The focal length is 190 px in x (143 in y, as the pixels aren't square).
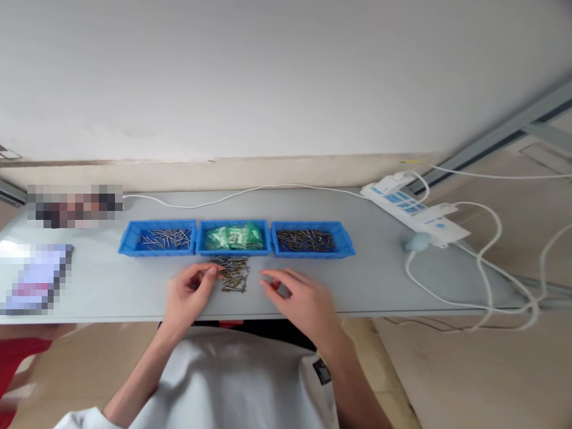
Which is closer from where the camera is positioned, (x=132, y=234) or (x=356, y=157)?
(x=132, y=234)

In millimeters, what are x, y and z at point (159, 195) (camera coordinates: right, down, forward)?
(-346, -69, 443)

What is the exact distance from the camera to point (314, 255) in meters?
0.40

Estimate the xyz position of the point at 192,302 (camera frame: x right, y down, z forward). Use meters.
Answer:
(-0.136, 0.176, 0.252)

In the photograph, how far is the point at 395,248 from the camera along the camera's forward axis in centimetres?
50.1

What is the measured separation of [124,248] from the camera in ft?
0.96

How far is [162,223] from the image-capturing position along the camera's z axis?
356 mm

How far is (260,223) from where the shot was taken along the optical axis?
407 mm

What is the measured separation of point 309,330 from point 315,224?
0.801ft

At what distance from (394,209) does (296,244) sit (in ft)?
0.91

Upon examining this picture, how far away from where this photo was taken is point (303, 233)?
445 mm

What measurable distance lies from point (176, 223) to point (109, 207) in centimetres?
18.8

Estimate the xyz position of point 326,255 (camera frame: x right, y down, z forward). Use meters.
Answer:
(0.073, 0.107, 0.407)

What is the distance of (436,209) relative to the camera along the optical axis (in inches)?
20.05

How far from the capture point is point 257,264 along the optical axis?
0.39m

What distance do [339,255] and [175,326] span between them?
0.33 m

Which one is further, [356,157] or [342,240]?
[356,157]

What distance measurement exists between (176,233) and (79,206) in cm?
24.1

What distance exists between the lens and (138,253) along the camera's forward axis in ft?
1.00

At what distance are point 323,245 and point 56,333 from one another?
1.28 metres
